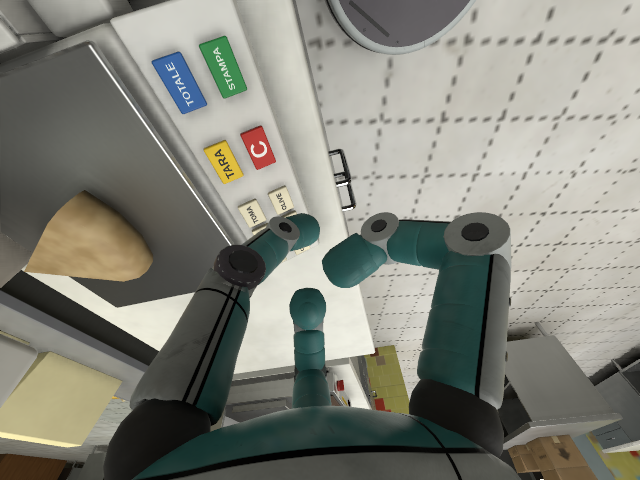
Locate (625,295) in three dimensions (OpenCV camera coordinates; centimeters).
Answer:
(297.2, 54.0, 237.3)

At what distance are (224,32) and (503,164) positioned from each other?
1.61 metres

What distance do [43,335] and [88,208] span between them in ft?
2.54

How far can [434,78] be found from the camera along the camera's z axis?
1078 mm

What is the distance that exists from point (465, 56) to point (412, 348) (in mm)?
2927

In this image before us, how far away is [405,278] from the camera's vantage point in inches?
80.40

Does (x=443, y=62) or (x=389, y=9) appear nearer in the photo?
(x=389, y=9)

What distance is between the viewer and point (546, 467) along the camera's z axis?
8.009ft

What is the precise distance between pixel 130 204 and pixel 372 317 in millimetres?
2416

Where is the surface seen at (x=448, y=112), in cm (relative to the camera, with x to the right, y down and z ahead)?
(61.9, -61.5, 117.6)

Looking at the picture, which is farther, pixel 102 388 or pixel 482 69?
pixel 482 69

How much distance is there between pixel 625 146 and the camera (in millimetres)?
1332

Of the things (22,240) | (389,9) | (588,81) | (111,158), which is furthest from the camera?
(588,81)

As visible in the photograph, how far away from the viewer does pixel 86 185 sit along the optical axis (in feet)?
0.96

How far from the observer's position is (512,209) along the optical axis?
1.59 m

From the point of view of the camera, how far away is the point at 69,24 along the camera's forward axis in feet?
0.75

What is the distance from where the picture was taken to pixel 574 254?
1926 millimetres

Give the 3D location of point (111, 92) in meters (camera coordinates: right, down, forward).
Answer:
(-0.197, -0.140, 0.231)

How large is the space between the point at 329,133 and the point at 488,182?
3.278ft

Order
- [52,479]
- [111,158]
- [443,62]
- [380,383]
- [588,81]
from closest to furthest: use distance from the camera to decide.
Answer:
[111,158], [443,62], [588,81], [380,383], [52,479]

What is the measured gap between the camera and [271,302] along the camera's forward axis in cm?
65.5

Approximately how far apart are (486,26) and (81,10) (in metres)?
1.31

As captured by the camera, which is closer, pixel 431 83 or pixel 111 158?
pixel 111 158
